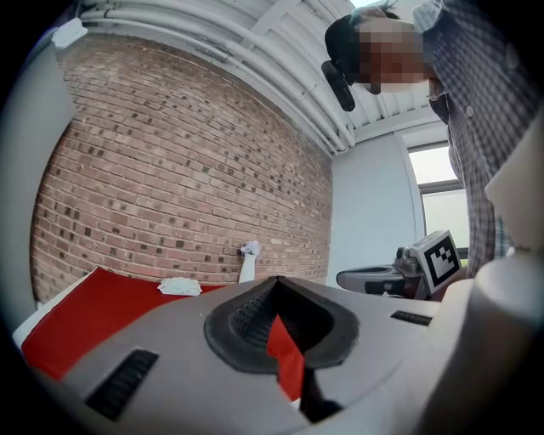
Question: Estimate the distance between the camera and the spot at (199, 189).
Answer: 692 millimeters

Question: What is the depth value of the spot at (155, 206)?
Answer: 532 millimeters

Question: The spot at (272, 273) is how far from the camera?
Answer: 995 millimeters

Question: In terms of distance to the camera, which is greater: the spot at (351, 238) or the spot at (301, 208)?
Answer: the spot at (351, 238)

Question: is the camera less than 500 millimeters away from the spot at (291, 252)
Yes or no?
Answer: no

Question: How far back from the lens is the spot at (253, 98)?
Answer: 981 millimeters

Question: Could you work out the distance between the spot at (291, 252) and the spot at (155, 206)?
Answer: 1076 millimeters

